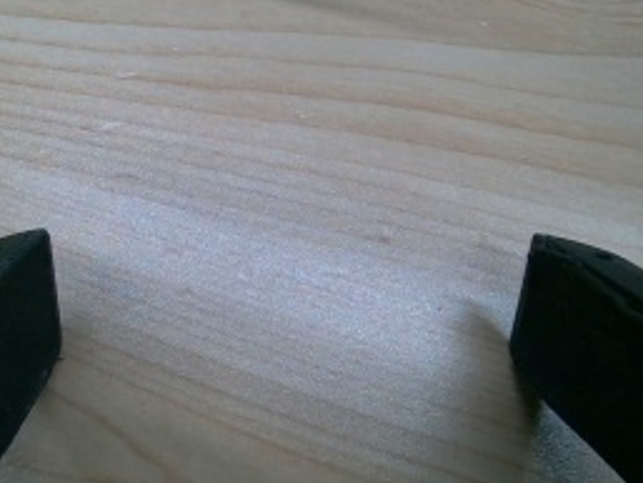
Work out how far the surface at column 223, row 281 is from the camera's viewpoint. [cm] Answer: 10.4
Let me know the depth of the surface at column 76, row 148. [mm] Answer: 112
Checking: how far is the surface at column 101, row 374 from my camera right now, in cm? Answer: 9.2
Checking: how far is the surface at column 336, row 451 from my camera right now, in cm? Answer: 9.3
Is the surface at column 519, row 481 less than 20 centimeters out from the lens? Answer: yes
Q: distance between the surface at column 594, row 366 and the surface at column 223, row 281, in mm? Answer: 61
